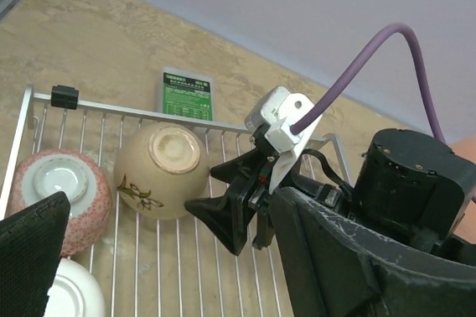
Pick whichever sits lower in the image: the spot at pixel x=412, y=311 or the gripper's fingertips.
the spot at pixel x=412, y=311
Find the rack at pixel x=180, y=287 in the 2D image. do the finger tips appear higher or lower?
higher
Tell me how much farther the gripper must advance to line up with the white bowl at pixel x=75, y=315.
~0.7 cm
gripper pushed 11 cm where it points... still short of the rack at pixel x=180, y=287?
no
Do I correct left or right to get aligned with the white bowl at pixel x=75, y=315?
left
